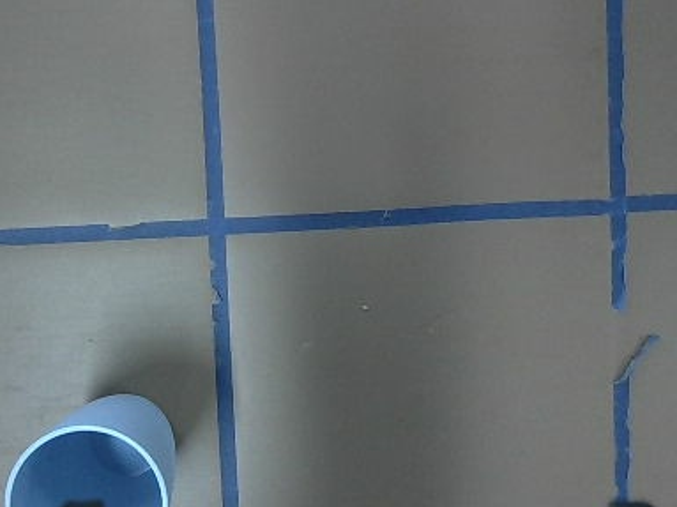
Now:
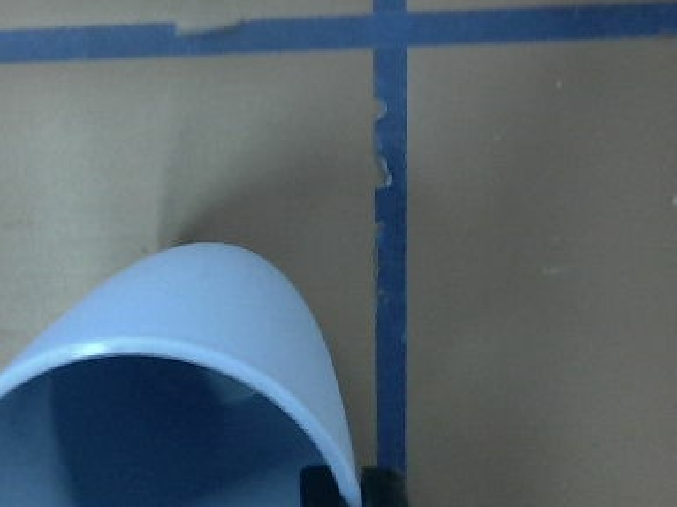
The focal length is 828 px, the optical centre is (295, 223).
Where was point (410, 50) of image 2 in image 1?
[227, 236]
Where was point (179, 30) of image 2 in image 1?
[110, 228]
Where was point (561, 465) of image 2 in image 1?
[322, 458]
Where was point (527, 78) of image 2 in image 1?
[286, 249]
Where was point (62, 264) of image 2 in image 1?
[45, 351]
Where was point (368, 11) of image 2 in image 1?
[205, 217]
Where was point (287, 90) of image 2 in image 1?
[166, 257]
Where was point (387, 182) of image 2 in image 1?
[219, 303]
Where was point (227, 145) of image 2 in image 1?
[135, 285]
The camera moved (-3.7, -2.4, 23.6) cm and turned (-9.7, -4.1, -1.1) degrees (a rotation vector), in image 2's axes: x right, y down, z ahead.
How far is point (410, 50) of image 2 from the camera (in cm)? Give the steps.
In image 1: (227, 236)
Lens distortion: small
Without the rotation = (227, 236) rotated by (9.7, 4.1, 1.1) degrees = (287, 94)
Disparity in x = 287 − 410 = -123 px
Pixels from centre = 287 − 295 = -8 px
Depth = (focal length × move right − pixels from centre × move ahead) / disparity = (828 × (-3.7) − (-8) × 23.6) / (-123) = (-3063.6 − (-188.8)) / (-123) = -2874.8 / (-123) = 23.4 cm
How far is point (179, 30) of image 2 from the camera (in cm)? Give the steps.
In image 1: (110, 228)
Lens distortion: small
Without the rotation = (110, 228) rotated by (9.7, 4.1, 1.1) degrees = (171, 84)
Disparity in y = 84 − 30 = 54 px
Pixels from centre = 84 − 223 = -139 px
Depth = (focal length × move down − pixels from centre × move ahead) / disparity = (828 × (-2.4) − (-139) × 23.6) / 54 = (-1987.2 − (-3280.4)) / 54 = 1293.2 / 54 = 23.9 cm
